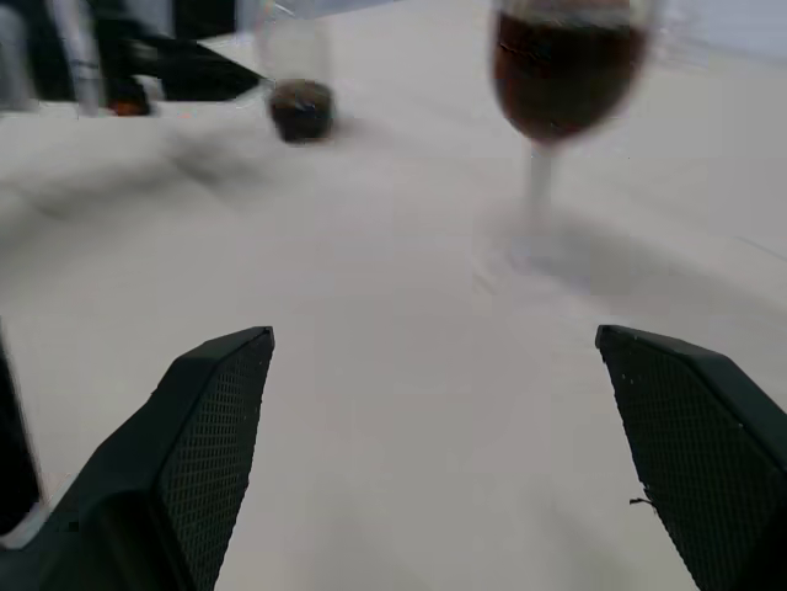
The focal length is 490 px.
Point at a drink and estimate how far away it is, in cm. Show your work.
Pixel: (563, 70)
Opposite edges: (495, 76), (632, 80)
Size in the image = √((632 - 495)² + (80 - 76)²) = 137 px
True size ≈ 5.6 cm
Depth = focal length · true size / size in the image = 490 · 5.6 / 137 = 20.0 cm
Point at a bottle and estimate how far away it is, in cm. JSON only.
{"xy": [299, 99], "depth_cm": 40.2}
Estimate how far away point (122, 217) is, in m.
0.329
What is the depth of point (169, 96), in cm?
32.2
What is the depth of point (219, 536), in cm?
7.2
